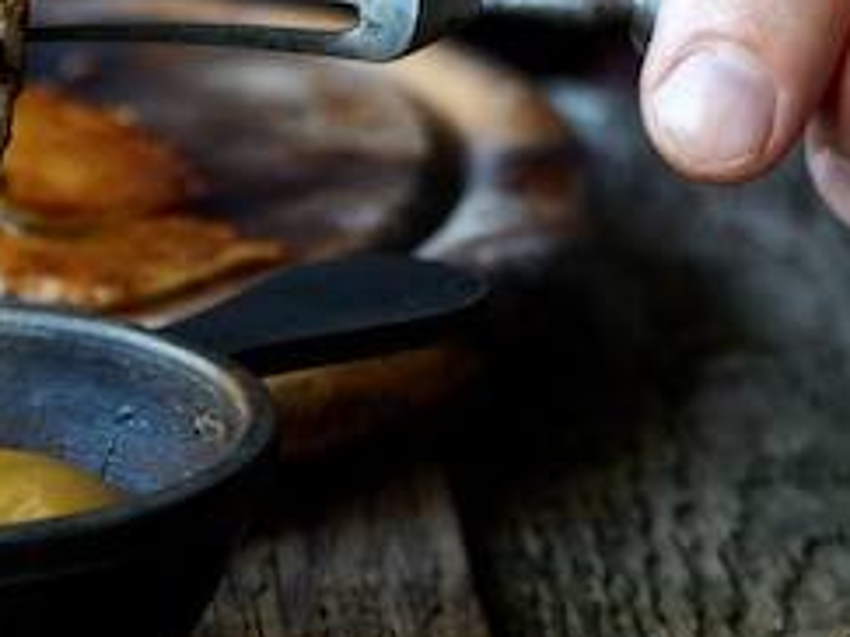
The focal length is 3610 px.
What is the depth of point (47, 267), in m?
0.519
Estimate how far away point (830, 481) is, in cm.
48.9
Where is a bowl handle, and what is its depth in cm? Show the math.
Pixel: (337, 313)
Opposite edges: (166, 334), (487, 288)
Span in pixels = sqrt((487 - 166)^2 + (334 - 288)^2) = 324 px
Real span ≈ 4.1 cm
Distance from the camera = focal length * real span / span in pixels = 3610 * 4.1 / 324 = 45.7 cm
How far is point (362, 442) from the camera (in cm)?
47.8
